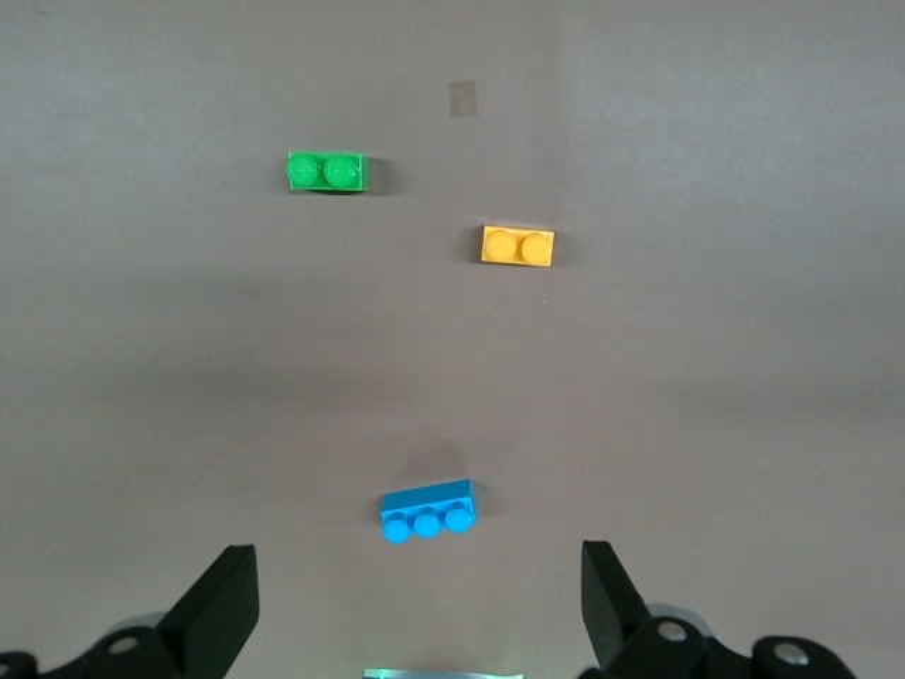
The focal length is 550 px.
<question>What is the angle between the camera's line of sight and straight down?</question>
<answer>14 deg</answer>
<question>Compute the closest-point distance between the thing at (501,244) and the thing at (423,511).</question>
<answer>23 centimeters</answer>
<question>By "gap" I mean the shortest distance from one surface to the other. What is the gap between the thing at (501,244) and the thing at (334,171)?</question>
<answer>11 centimeters</answer>
